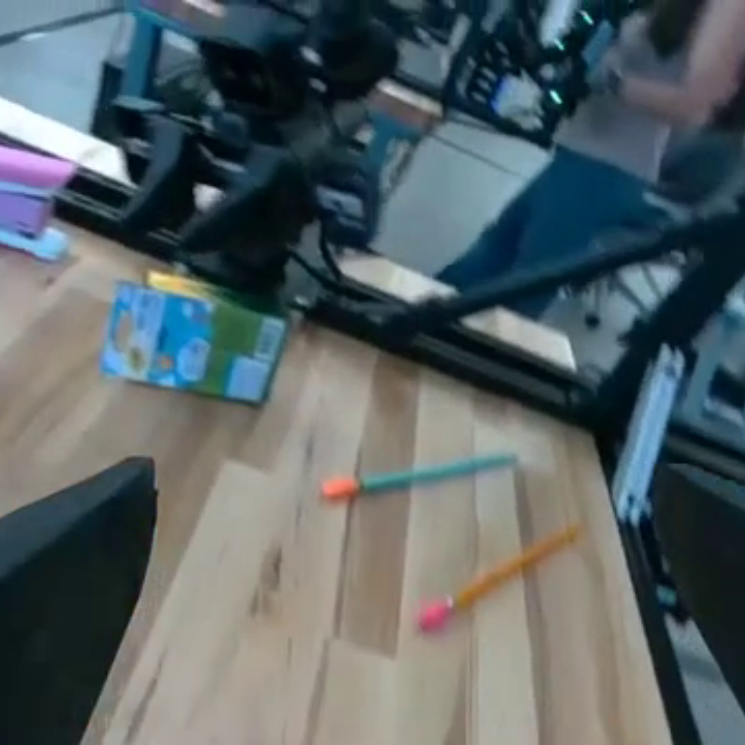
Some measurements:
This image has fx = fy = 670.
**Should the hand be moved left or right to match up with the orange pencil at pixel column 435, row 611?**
Right.

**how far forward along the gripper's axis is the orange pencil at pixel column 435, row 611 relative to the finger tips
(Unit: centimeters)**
About 24.3 centimeters.

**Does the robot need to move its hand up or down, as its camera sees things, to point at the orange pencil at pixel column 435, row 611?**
Down.

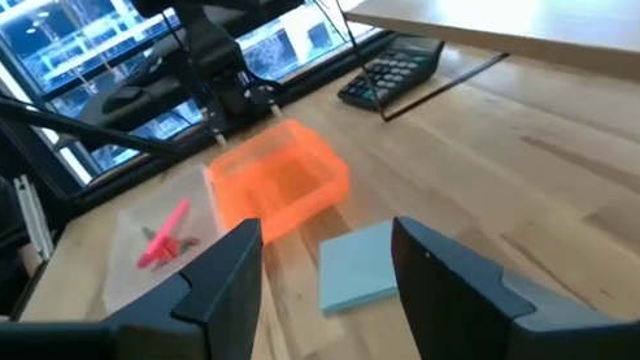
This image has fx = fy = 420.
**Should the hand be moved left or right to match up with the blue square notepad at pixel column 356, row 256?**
Right.

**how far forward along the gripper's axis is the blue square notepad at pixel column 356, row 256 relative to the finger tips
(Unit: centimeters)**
About 20.7 centimeters.

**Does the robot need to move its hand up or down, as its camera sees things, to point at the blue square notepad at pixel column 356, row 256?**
Down.

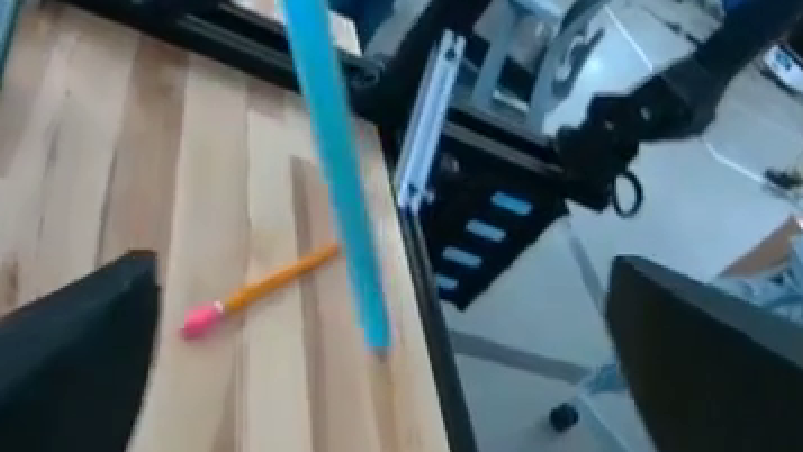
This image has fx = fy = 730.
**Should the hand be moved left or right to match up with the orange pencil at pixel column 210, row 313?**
Left.

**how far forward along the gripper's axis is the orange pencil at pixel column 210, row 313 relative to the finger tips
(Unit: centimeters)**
About 26.5 centimeters.

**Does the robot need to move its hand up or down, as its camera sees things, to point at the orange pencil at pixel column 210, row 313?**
Down.

